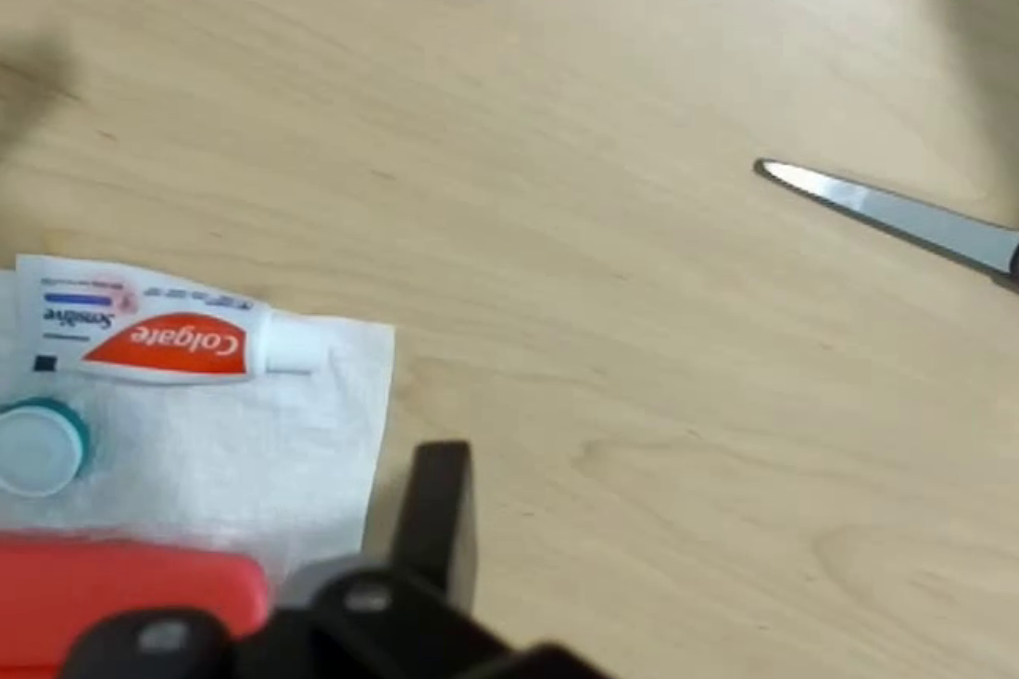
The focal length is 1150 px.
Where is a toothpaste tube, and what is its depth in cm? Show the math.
Location: (132, 326)
Opposite edges: (19, 310), (324, 346)
Apparent size = sqrt((324 - 19)^2 + (346 - 310)^2) = 307 px
True size: about 9.6 cm
Distance = focal length * true size / apparent size = 1150 * 9.6 / 307 = 36.0 cm
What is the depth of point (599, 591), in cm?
41.8
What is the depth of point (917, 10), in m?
0.384
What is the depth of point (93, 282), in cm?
36.9
